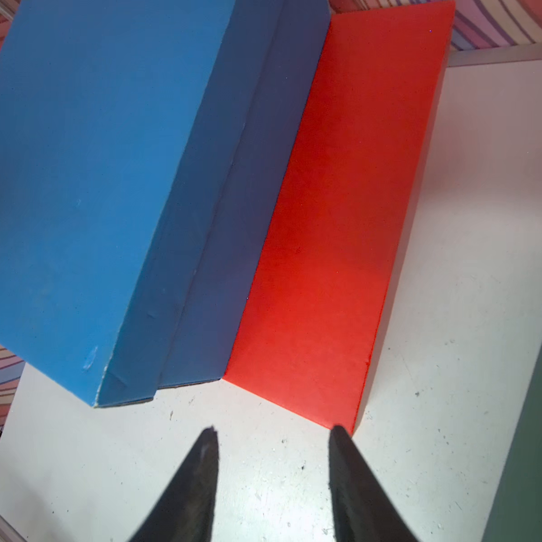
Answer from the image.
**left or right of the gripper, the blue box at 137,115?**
left

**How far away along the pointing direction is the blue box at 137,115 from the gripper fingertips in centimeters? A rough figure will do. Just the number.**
14

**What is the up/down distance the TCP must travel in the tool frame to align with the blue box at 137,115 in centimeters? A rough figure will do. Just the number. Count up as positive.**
+8

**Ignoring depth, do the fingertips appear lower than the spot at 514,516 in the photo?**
no

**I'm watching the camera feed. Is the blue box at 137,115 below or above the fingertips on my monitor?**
above

